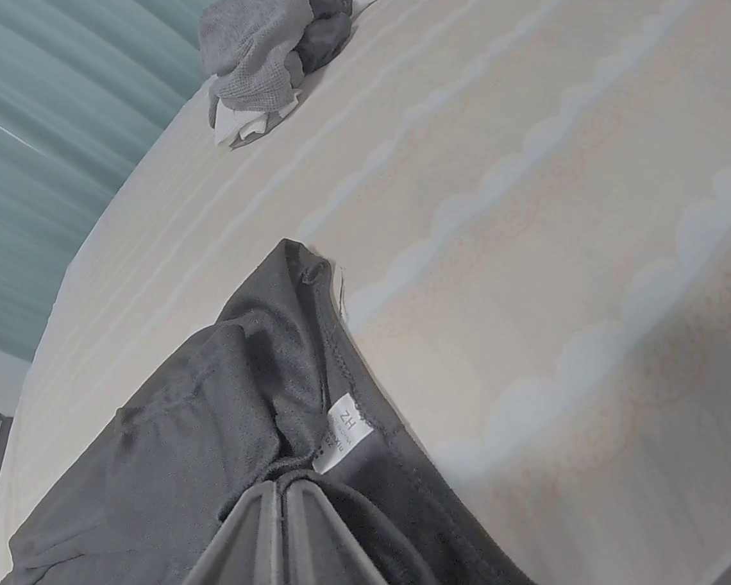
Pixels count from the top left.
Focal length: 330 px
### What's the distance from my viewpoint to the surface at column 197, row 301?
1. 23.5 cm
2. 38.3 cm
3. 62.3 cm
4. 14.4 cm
1. 23.5 cm

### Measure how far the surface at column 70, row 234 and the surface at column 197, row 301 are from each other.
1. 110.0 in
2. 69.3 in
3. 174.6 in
2. 69.3 in

